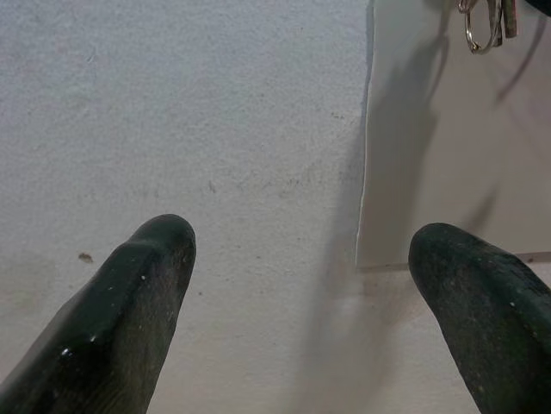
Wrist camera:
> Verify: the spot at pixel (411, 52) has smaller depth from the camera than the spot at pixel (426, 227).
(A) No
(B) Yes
(A) No
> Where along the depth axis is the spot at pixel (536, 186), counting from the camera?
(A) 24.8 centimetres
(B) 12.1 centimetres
(A) 24.8 centimetres
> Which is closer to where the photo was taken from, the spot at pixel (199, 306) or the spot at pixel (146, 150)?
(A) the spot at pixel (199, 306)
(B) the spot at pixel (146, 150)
(B) the spot at pixel (146, 150)
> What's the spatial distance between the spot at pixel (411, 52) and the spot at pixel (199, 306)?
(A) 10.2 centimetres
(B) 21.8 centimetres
(B) 21.8 centimetres
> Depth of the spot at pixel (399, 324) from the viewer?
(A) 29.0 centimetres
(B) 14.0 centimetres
(A) 29.0 centimetres
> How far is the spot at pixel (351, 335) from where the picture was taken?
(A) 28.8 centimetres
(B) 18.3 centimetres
(A) 28.8 centimetres
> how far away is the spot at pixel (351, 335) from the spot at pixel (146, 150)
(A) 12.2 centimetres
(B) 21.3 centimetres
(B) 21.3 centimetres
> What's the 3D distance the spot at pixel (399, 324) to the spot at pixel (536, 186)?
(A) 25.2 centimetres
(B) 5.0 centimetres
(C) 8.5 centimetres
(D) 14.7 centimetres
(D) 14.7 centimetres
